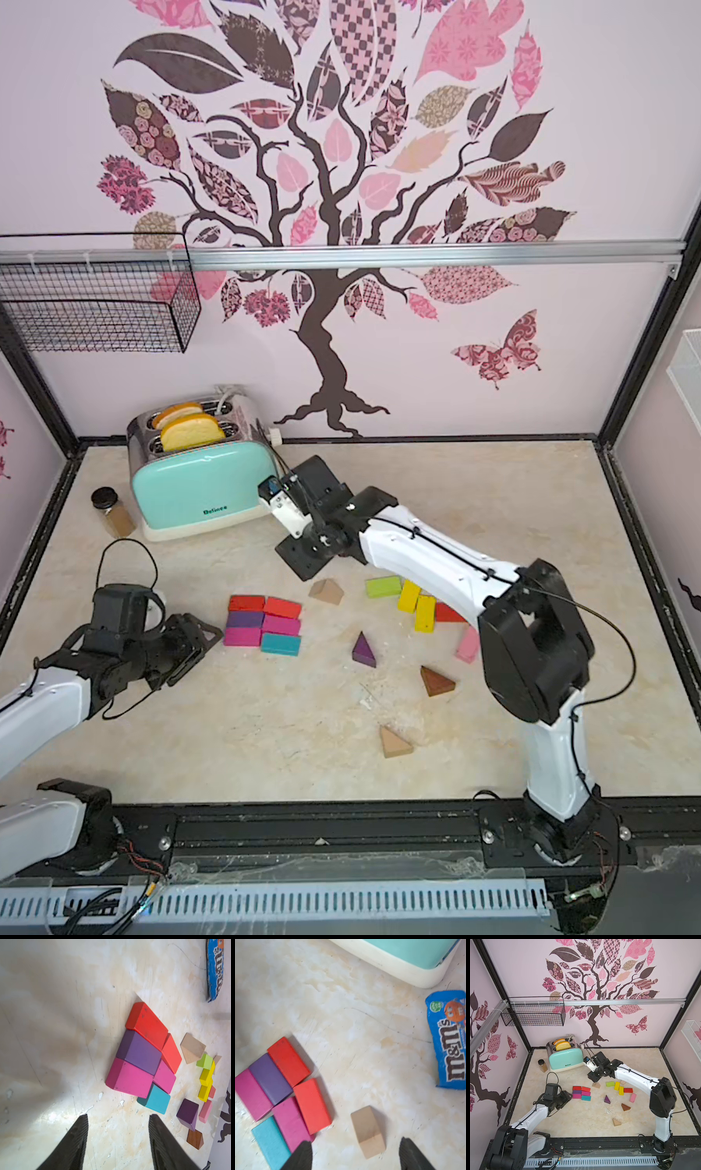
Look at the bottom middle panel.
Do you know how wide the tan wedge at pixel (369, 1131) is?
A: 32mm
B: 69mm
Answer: A
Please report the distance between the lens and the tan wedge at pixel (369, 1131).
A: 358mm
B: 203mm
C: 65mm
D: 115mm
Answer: B
